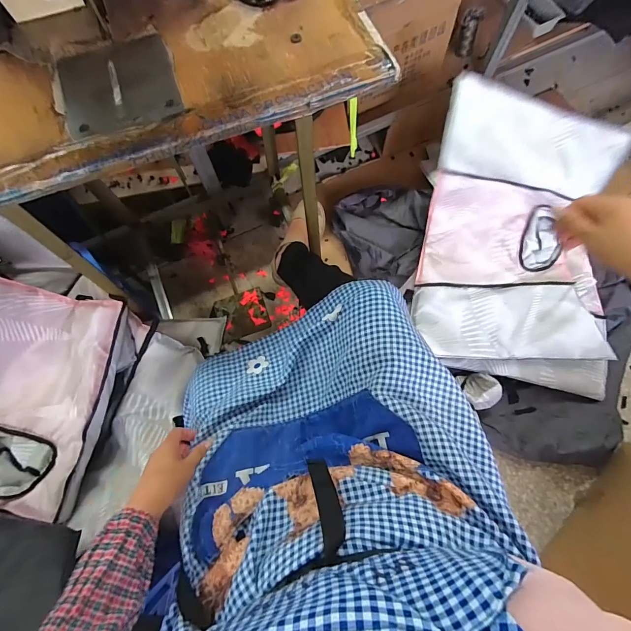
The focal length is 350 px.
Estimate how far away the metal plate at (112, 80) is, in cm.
40.4
